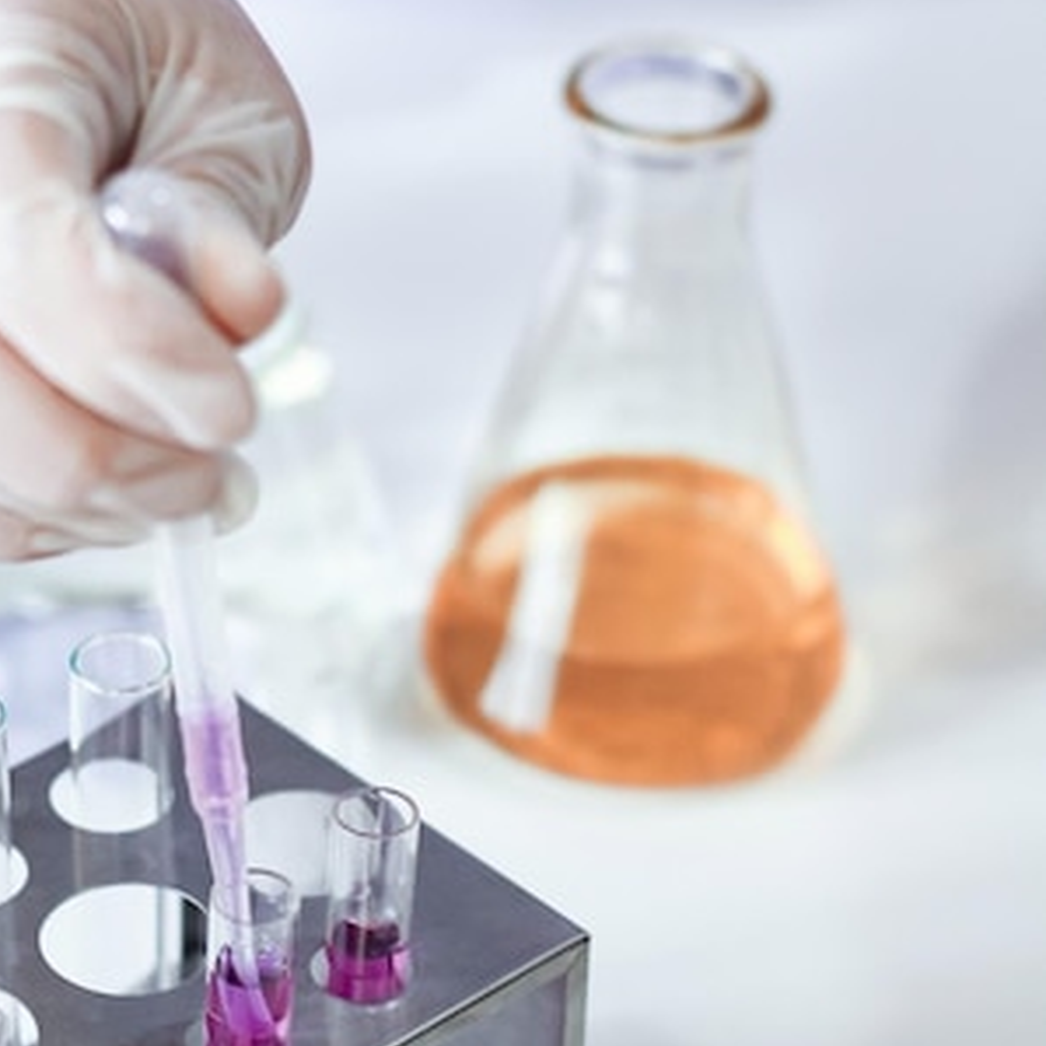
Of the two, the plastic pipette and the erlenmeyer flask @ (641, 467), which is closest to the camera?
The plastic pipette is in front.
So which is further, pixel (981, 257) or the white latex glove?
The farther one is pixel (981, 257).
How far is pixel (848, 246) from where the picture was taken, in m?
It's 1.42 m away.
